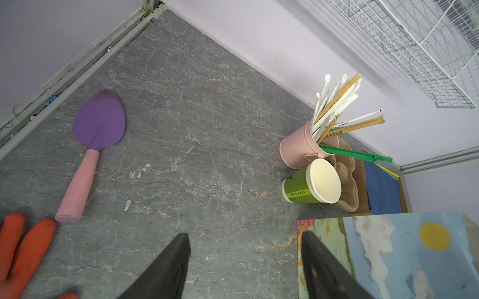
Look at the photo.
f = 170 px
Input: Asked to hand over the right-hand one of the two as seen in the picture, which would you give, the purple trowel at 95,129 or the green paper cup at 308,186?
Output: the green paper cup
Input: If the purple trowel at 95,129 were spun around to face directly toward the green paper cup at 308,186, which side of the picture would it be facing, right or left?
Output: right
